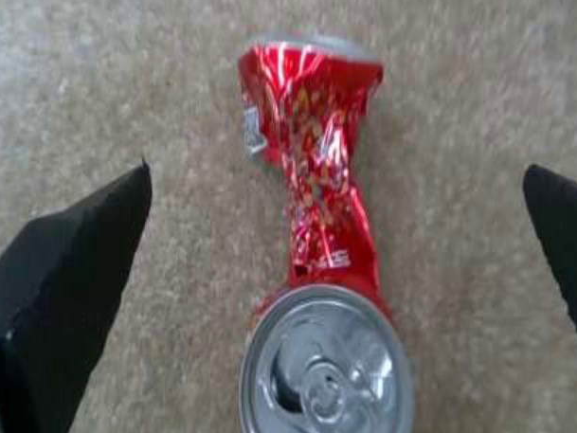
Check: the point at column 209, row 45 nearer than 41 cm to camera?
Yes
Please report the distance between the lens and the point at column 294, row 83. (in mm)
174 mm
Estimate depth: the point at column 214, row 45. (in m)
0.222 m
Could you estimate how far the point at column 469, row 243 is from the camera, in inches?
7.4 in
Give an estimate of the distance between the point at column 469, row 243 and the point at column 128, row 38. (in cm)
17.6 cm
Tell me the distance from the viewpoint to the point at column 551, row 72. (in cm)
20.3 cm
